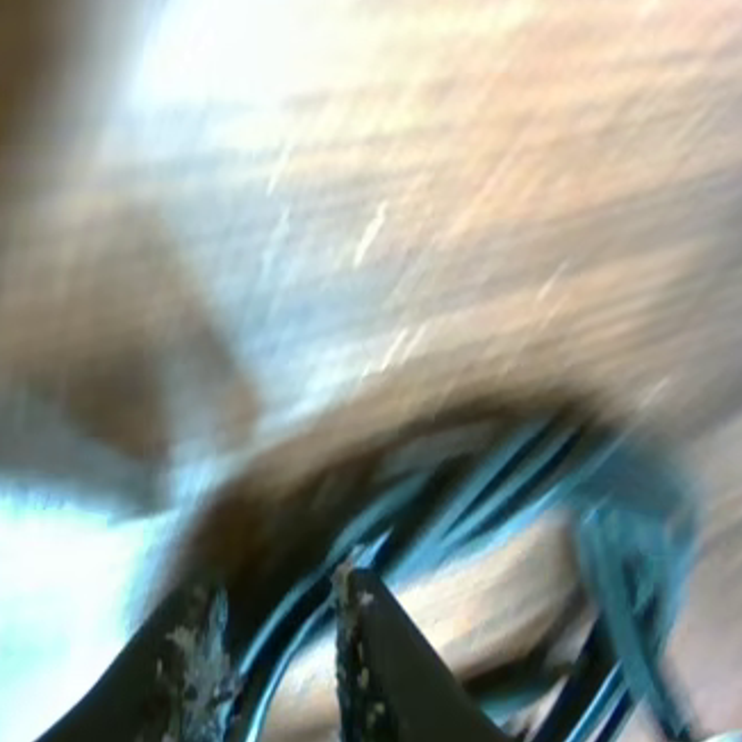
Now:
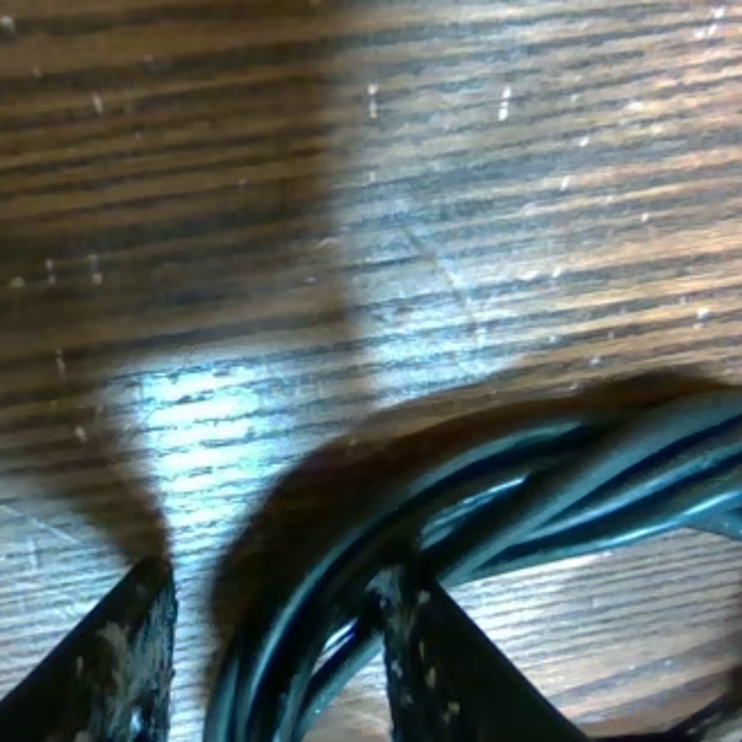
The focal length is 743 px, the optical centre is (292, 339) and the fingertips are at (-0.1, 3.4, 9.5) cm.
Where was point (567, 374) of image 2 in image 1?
[404, 399]
